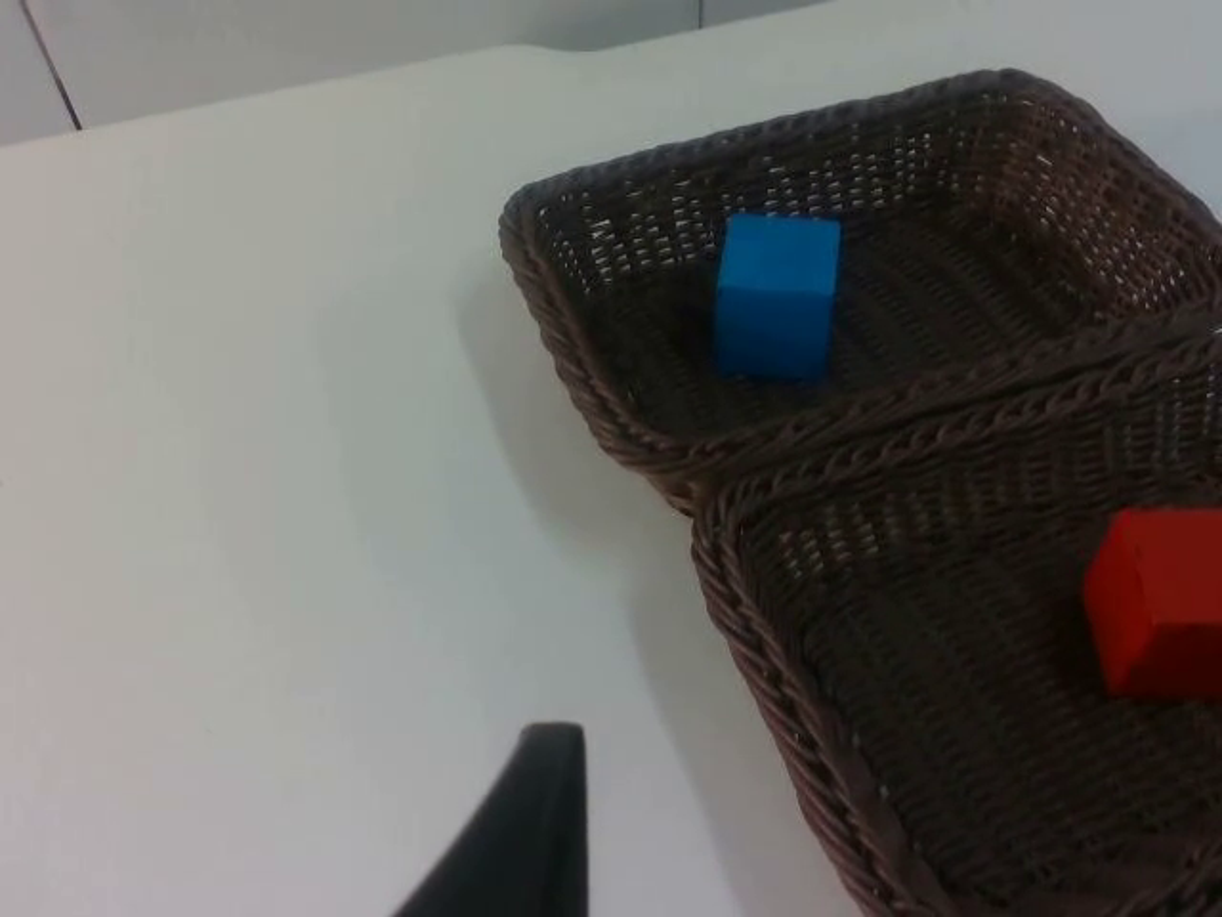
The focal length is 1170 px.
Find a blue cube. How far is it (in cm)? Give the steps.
Location: (778, 258)
Edge pixels: (769, 378), (782, 218)
Size in the image = sqrt((782 - 769)^2 + (378 - 218)^2) = 161 px
Actual size: about 7.0 cm
Distance = focal length * actual size / size in the image = 1170 * 7.0 / 161 = 50.9 cm
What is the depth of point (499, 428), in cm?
53.2
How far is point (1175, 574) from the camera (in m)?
0.40
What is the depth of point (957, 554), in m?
0.47
